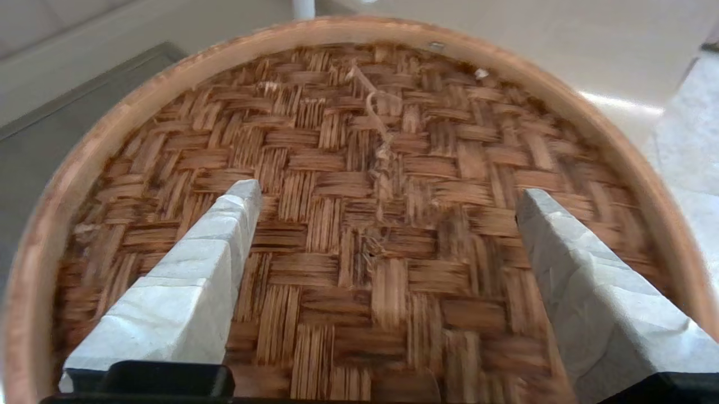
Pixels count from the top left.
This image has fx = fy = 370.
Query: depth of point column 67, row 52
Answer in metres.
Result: 0.434 metres
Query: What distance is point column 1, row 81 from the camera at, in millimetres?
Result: 400 millimetres
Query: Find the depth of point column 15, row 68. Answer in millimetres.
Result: 403 millimetres
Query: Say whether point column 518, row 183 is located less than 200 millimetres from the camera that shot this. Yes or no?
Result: yes
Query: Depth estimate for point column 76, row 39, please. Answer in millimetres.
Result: 434 millimetres
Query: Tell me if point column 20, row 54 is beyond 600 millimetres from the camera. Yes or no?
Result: no
